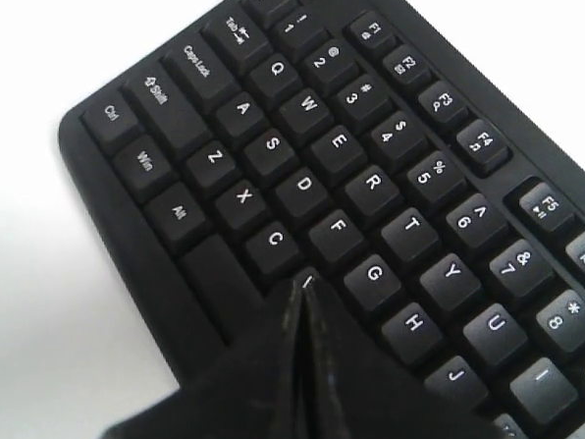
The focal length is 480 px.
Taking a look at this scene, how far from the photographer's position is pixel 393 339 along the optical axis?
0.148 metres

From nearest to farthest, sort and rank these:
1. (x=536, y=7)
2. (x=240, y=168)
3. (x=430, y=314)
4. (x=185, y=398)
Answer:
(x=185, y=398)
(x=430, y=314)
(x=240, y=168)
(x=536, y=7)

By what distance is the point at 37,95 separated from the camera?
0.207 metres

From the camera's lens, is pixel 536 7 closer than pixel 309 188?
No

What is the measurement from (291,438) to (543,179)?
5.36 inches

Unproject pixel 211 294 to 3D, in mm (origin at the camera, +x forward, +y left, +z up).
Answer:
(161, 27, -25)

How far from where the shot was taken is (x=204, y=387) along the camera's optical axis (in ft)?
0.226

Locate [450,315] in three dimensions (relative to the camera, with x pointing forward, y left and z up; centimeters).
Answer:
(14.8, -4.8, -2.9)

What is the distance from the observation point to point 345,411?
0.061 metres

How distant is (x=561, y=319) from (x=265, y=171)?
0.102 m

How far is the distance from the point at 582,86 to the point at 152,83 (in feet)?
0.537

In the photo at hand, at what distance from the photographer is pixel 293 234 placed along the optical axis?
0.162 meters

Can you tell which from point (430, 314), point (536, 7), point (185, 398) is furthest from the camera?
point (536, 7)

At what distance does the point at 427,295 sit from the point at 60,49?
0.183m

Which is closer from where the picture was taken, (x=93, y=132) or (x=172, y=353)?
(x=172, y=353)

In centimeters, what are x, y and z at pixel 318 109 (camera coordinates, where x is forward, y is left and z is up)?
(17.1, -0.9, 3.9)

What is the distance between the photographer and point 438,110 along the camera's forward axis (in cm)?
16.5

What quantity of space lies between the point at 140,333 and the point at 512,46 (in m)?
0.180

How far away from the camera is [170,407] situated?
63 millimetres

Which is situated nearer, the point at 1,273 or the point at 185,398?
the point at 185,398

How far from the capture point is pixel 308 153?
168 millimetres

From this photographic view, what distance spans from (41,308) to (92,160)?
0.058m

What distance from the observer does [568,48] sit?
7.42 inches
